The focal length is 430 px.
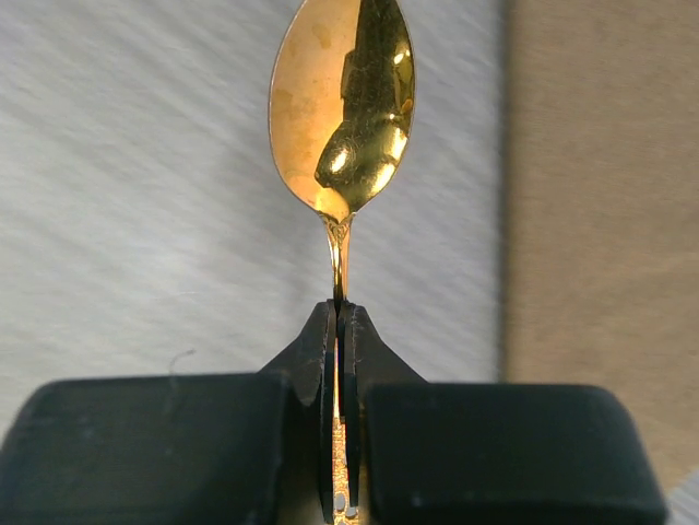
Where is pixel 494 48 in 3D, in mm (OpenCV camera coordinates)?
(68, -101, 202)

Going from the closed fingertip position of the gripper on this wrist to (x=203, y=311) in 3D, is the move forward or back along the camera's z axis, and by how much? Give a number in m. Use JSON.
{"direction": "forward", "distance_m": 0.064}

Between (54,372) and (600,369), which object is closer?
(54,372)

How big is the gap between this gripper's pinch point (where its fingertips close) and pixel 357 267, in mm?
75

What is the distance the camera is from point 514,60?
0.654 feet

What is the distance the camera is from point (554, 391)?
0.111 ft

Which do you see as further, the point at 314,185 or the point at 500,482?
the point at 314,185

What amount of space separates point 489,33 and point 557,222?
0.104 metres

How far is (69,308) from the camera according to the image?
0.201 meters

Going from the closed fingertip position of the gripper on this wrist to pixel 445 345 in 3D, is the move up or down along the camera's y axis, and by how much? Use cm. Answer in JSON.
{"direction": "down", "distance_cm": 3.0}

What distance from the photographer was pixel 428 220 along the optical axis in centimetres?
22.2

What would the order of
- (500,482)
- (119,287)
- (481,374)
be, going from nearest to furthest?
1. (500,482)
2. (119,287)
3. (481,374)

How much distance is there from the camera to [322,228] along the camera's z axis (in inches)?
8.38

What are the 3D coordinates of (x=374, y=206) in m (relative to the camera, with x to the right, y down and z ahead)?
(0.011, -0.028, 0.215)

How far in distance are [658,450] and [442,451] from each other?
37.8 cm

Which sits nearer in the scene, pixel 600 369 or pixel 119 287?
pixel 119 287

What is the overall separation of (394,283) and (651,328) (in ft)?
0.575

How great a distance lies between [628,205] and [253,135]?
0.205 metres

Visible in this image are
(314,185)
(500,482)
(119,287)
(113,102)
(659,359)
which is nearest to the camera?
(500,482)

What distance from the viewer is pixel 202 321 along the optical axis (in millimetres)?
215

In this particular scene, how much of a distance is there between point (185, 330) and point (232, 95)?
11.6 cm

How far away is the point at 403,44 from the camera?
0.106 m

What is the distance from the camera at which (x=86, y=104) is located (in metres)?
0.177

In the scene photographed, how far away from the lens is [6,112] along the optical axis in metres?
0.173

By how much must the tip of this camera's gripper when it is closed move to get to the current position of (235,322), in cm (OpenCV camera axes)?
(-5.6, 1.3, 6.9)

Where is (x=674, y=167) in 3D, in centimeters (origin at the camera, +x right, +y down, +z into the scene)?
(18.0, -5.2, 23.5)

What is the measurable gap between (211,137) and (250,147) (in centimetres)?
1.8
